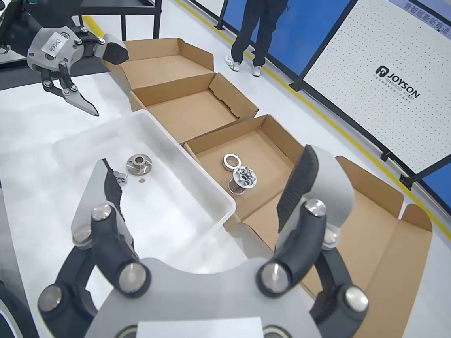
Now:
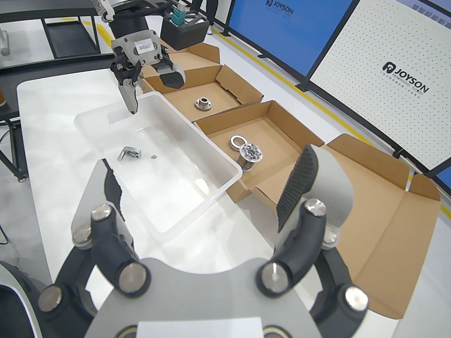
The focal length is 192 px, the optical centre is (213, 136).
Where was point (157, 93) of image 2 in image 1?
[145, 111]
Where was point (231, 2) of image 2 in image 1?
out of view
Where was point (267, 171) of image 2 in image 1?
[260, 194]
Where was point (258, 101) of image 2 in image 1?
[252, 115]
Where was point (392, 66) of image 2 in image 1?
[385, 70]
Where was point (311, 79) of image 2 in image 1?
[304, 79]
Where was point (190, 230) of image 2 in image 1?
[180, 267]
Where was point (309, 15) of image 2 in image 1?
[305, 13]
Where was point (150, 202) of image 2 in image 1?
[137, 236]
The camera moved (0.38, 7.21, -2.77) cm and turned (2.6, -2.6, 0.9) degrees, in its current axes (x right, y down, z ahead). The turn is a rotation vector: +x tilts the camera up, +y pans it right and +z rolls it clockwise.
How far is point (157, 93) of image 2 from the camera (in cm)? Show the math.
Same point in image 1: (145, 111)
Lens distortion: small
Corrected for the turn = (145, 111) rotated by (-2.6, 2.6, -0.9) degrees = (155, 121)
Disparity in y = 121 - 93 = 28 px
Pixels from centre = 121 - 136 = -15 px
Depth = (focal length · move down - pixels from centre · move ahead) / disparity = (192 · 7.21 - (-15) · (-2.77)) / 28 = (1384.32 - 41.55) / 28 = 1342.77 / 28 = 48.0 cm
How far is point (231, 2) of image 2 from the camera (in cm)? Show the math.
Same point in image 1: out of view, so can't triangulate
Estimated depth ≈ 240.2 cm
